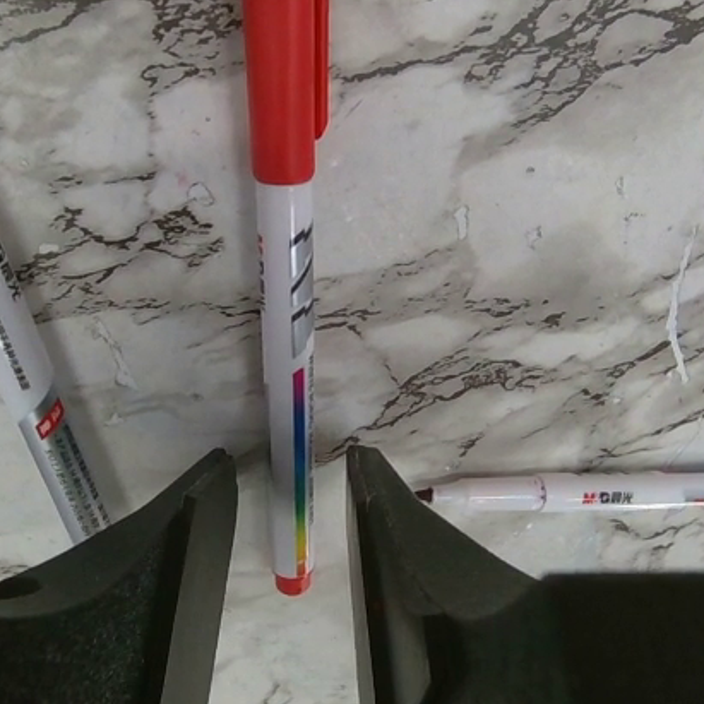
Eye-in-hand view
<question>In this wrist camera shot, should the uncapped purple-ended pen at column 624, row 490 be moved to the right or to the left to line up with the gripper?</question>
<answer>left</answer>
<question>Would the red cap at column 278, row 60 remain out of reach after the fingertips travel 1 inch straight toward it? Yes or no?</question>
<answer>Yes.</answer>
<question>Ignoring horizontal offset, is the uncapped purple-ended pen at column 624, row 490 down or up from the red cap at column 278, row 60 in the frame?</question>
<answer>down</answer>
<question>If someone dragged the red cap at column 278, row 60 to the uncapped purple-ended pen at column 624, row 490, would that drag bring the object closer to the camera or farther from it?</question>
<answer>farther</answer>
